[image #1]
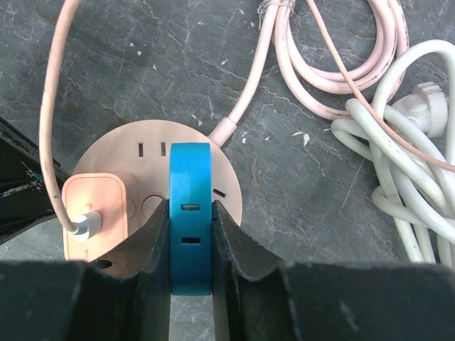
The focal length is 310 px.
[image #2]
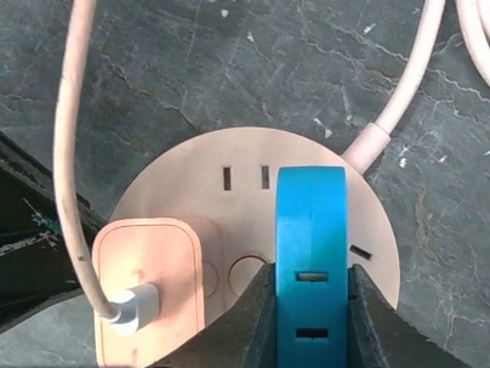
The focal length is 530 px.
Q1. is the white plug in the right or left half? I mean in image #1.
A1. Left

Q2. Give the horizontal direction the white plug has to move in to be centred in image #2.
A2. Right

